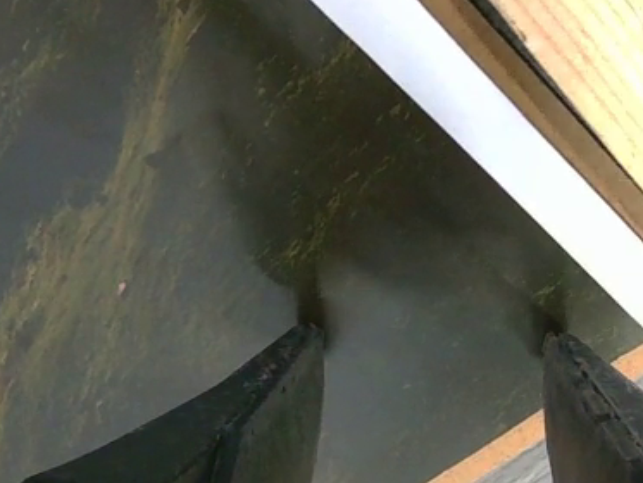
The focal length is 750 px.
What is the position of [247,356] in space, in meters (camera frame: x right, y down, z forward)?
(-0.015, 0.024, 0.158)

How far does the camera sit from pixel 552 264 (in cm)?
13.7

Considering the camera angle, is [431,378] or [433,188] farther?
[431,378]

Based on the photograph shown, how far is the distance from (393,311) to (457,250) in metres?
0.019

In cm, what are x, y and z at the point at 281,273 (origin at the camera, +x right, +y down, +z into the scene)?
(-0.7, 0.6, 14.5)

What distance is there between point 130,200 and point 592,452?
0.298 feet

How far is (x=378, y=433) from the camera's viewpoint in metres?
0.166

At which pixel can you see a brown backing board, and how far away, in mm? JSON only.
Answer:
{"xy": [495, 454], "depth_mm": 166}

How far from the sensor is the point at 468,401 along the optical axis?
15.8 cm

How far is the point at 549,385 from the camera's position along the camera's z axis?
129 millimetres

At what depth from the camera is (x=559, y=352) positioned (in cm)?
12.3

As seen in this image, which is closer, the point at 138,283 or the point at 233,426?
the point at 233,426

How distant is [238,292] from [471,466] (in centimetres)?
6.9

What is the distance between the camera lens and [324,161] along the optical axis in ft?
0.432

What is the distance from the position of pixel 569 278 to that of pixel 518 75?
0.139 feet

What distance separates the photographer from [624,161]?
108mm

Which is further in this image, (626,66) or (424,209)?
(424,209)

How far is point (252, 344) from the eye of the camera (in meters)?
0.156
